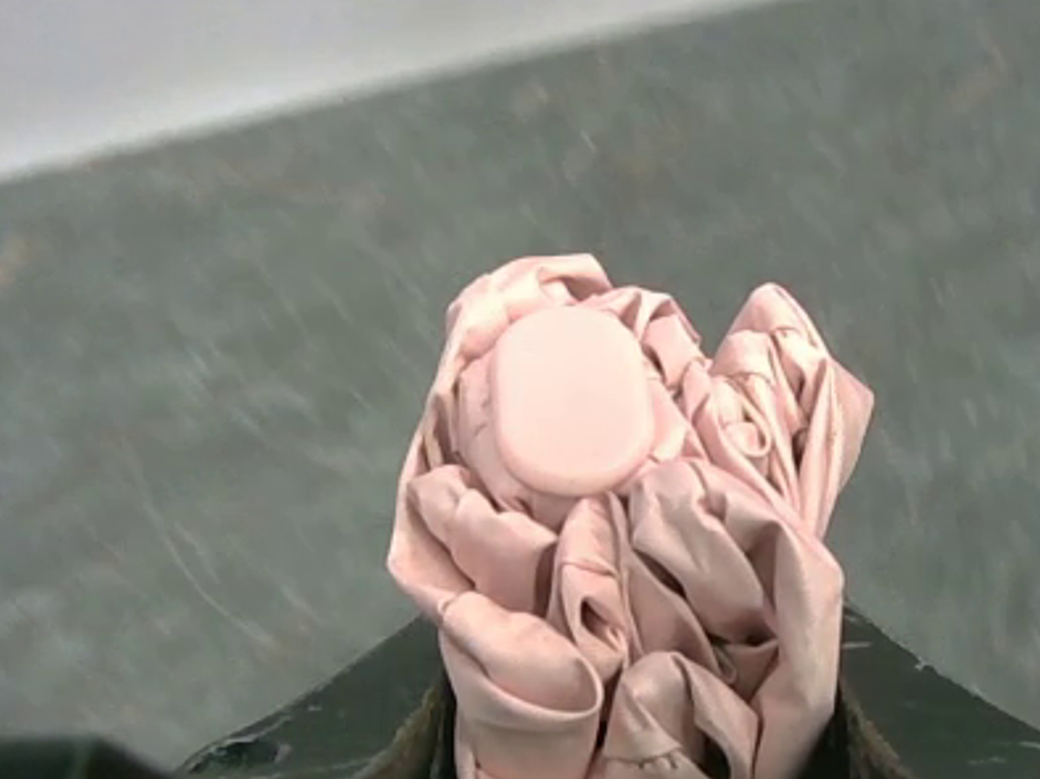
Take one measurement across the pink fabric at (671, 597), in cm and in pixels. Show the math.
Real size ≈ 4.2 cm
Edge pixels: (392, 554), (838, 623)
Apparent size = √((838 - 392)² + (623 - 554)²) = 451 px
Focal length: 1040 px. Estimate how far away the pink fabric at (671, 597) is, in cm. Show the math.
Depth = focal length · real size / apparent size = 1040 · 4.2 / 451 = 9.7 cm
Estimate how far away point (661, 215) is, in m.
0.51
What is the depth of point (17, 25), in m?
0.50
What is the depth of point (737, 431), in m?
0.10
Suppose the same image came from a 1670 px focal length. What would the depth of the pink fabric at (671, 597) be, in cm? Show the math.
Depth = focal length · real size / apparent size = 1670 · 4.2 / 451 = 15.6 cm
